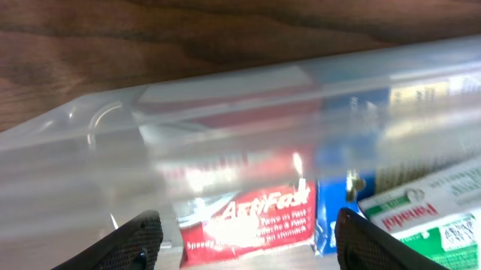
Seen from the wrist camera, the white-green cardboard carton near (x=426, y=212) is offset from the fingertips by 8.1 centimeters right.
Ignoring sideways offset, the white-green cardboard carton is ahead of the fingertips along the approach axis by 1.0 centimeters.
